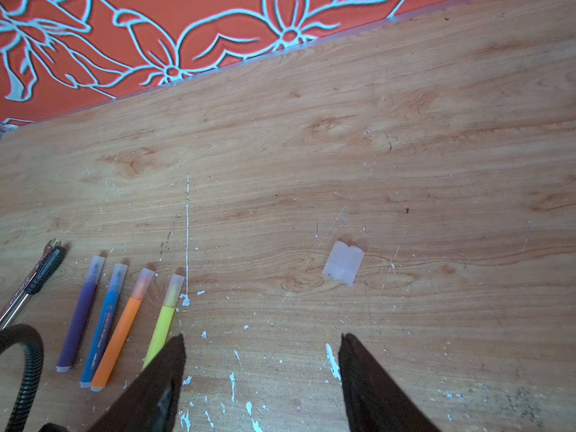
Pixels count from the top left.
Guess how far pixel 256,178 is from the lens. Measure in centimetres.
32.4 cm.

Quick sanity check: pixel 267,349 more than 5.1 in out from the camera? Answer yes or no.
Yes.

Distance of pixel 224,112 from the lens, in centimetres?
37.9 cm.

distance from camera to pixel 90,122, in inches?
17.7 in.

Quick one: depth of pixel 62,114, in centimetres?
51.2 cm.

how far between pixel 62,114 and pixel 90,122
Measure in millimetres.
154 mm.

